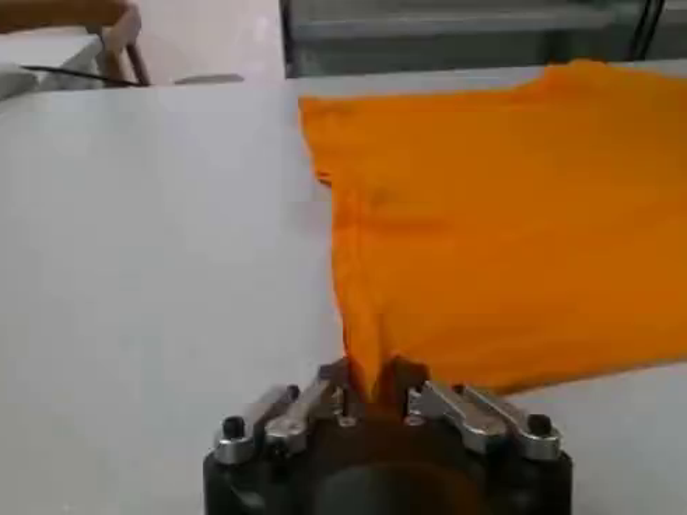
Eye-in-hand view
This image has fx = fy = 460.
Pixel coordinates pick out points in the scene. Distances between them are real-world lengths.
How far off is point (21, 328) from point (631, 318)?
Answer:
Straight line: 348 millimeters.
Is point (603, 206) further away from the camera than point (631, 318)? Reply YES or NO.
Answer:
YES
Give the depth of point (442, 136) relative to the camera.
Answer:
466 millimeters, roughly.
